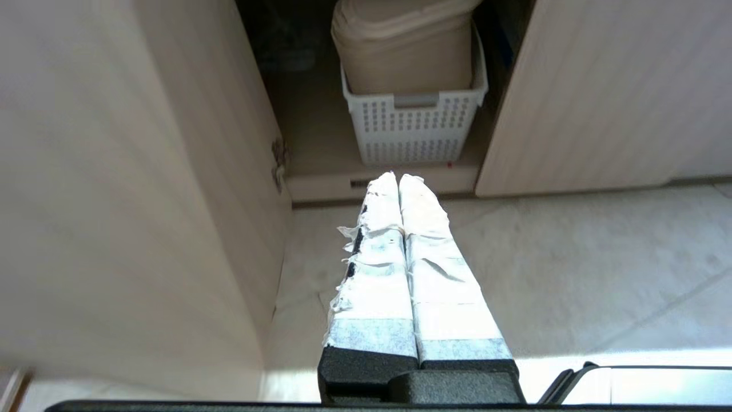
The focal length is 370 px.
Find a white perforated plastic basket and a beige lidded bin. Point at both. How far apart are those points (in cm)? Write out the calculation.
White perforated plastic basket: pixel (413, 123), depth ≈ 71.8 cm
Beige lidded bin: pixel (401, 43), depth ≈ 59.6 cm
Offset across the image ≈ 10.7 cm
Depth offset = 71.8 - 59.6 = 12.2 cm
Total distance = √(offset across the image² + depth offset²) = √(10.7² + 12.2²) = 16.2 cm
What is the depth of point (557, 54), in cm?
51.3
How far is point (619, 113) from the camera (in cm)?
61.1
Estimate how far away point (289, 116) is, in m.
0.93
